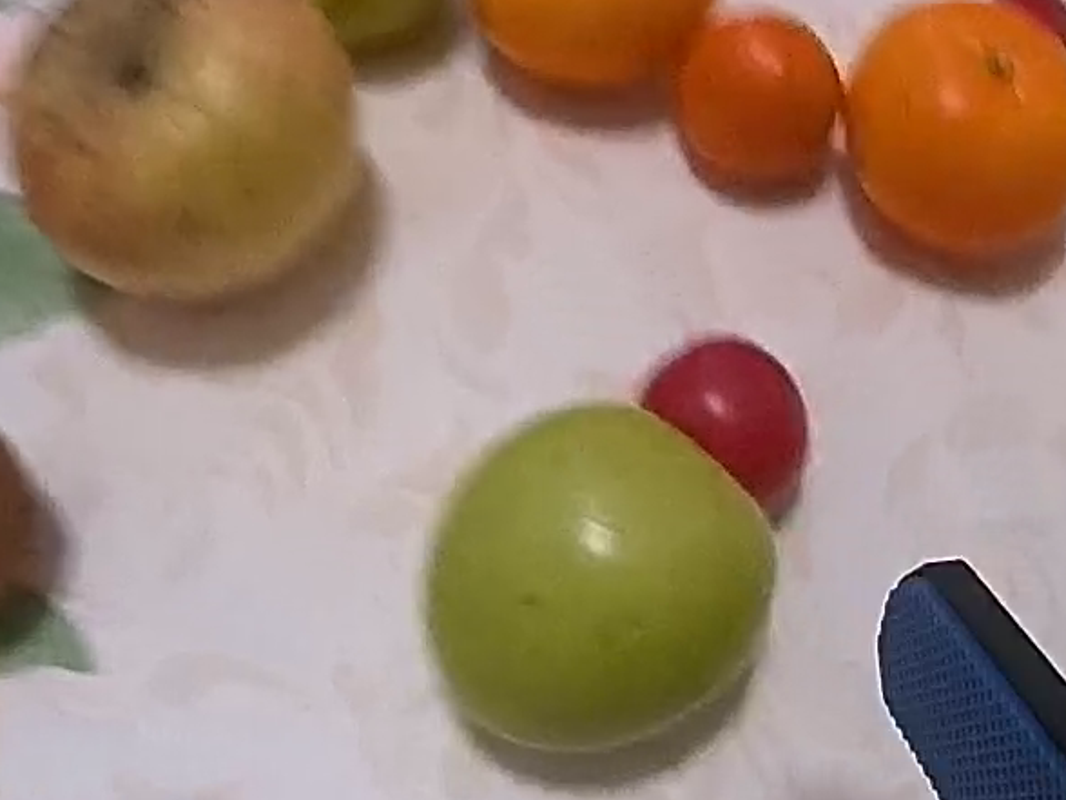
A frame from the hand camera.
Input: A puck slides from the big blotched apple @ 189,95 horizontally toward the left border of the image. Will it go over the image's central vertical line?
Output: no
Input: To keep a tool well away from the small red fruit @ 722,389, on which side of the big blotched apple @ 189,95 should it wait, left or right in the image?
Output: left
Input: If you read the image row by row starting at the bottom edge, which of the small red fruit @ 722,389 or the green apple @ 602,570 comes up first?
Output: the green apple
